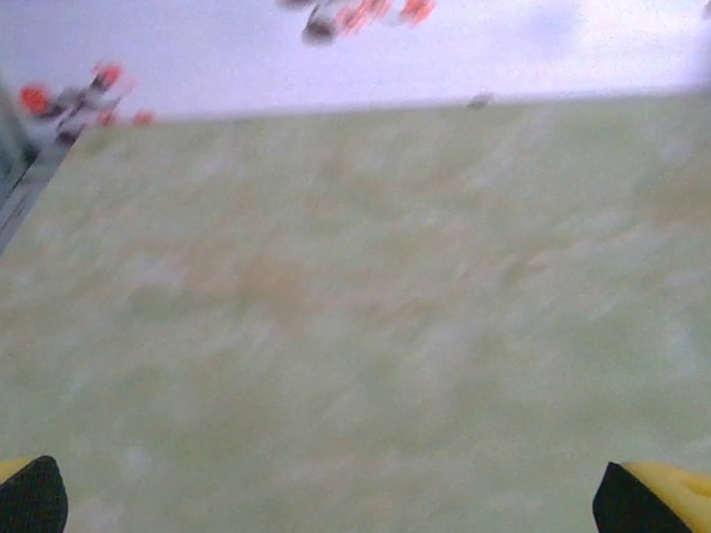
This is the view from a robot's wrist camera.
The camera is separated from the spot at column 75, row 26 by 16.6 inches.
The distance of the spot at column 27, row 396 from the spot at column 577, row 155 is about 15.0 inches.
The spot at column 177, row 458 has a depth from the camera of 9.6 inches.
